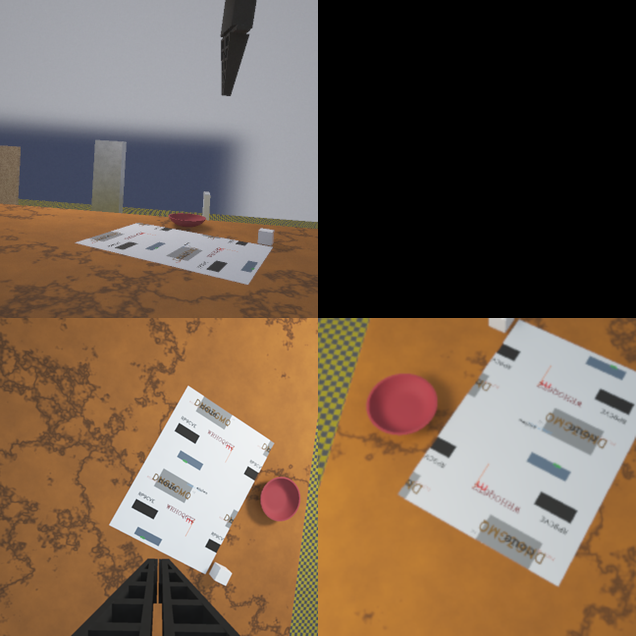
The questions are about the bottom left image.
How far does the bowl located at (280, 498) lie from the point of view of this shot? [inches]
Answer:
16.8in
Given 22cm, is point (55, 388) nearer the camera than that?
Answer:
Nope
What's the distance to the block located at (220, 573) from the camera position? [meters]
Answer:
0.384m
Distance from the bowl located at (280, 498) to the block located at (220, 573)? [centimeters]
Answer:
19.5cm
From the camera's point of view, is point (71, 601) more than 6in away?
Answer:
Yep
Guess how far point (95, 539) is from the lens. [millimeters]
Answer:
372mm
